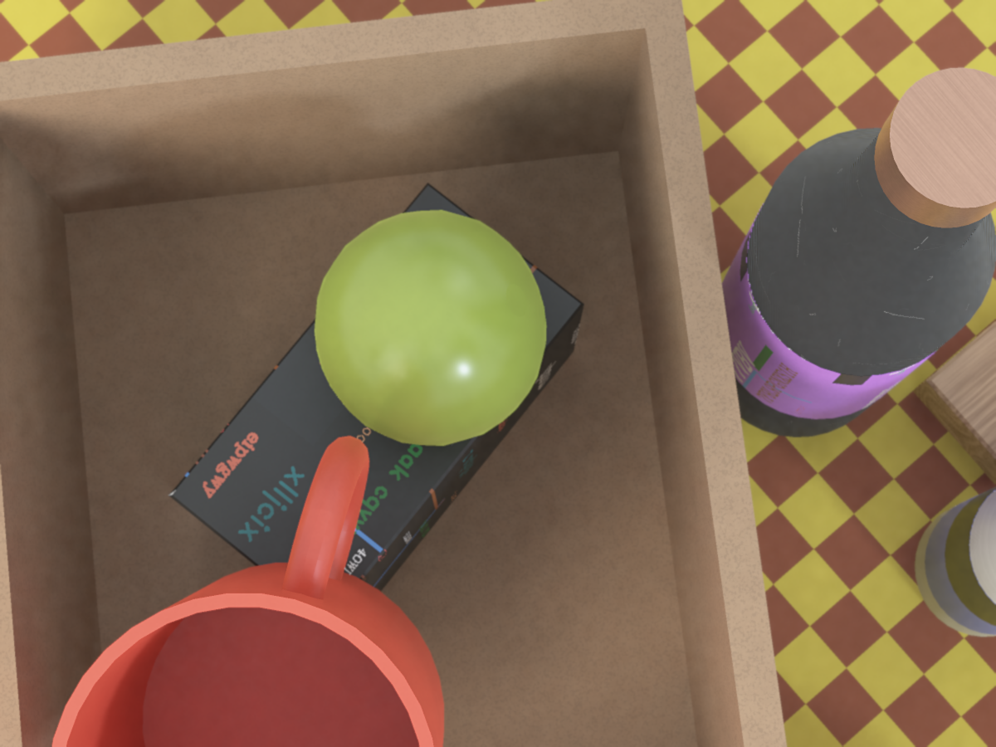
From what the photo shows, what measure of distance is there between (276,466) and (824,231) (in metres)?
0.171

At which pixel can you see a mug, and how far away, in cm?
(271, 652), 54.9 cm

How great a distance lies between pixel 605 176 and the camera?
65.2cm

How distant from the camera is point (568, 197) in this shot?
2.135 ft

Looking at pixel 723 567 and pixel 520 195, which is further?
pixel 520 195

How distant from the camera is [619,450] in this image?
0.637 metres

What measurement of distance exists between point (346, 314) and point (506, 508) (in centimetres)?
14.0

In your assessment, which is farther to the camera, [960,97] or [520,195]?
[520,195]

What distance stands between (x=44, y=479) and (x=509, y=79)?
172 mm

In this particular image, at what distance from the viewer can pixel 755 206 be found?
0.654 meters

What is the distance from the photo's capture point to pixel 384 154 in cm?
62.6

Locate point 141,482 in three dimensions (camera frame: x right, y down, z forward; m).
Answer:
(-0.112, 0.034, 0.635)

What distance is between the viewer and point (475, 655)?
62.6 cm

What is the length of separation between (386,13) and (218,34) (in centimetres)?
5.5

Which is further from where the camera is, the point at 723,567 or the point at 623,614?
the point at 623,614

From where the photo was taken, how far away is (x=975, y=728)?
626mm

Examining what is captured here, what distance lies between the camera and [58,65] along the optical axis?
1.758 ft

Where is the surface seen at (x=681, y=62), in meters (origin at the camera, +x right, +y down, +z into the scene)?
(0.048, -0.082, 0.537)
